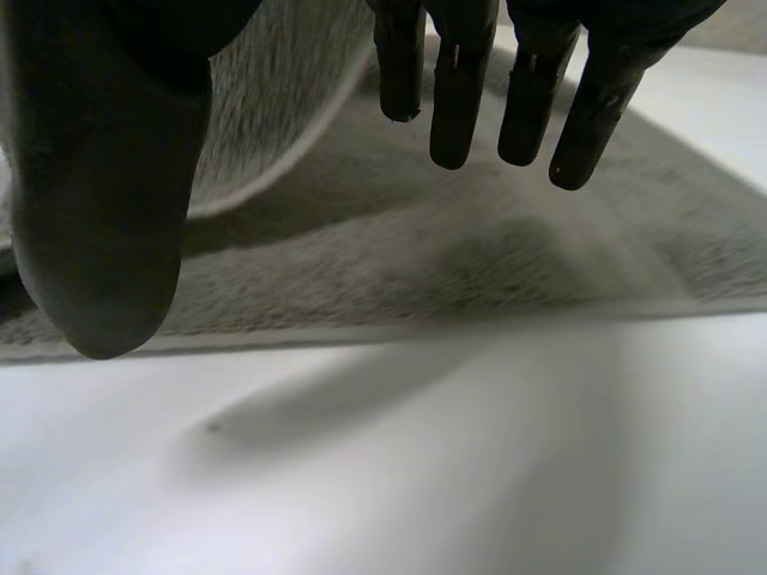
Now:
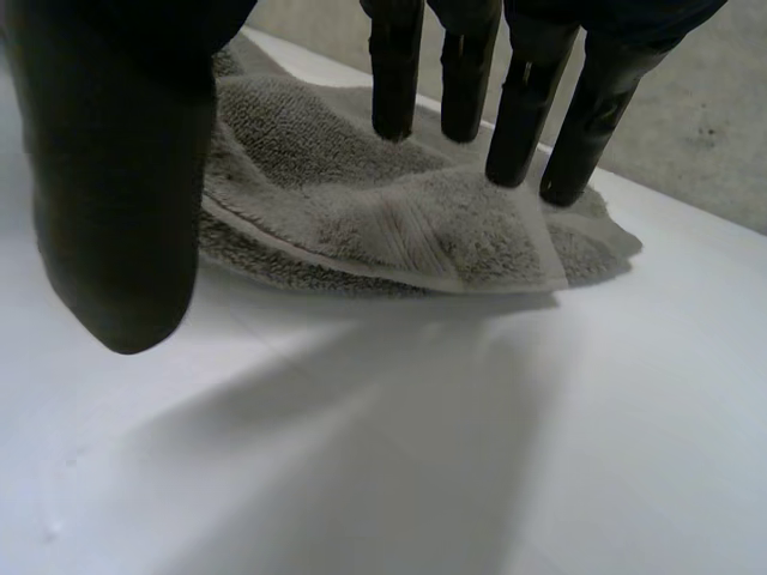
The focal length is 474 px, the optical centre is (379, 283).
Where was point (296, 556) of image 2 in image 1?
out of view
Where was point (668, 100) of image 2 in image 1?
out of view
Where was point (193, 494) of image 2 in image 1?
out of view
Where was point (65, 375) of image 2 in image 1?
[689, 503]
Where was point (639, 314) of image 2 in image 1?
out of view
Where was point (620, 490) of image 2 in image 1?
out of view
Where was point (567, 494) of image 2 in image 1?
out of view
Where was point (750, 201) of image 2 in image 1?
out of view
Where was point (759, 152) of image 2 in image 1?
out of view
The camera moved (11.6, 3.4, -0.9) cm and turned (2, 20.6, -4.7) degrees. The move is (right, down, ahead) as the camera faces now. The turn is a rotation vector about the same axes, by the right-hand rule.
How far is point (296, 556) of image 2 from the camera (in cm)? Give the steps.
In image 1: out of view, so can't triangulate
Estimated depth ≈ 11.3 cm
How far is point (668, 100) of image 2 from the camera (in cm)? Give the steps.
In image 1: out of view, so can't triangulate
Estimated depth ≈ 52.5 cm
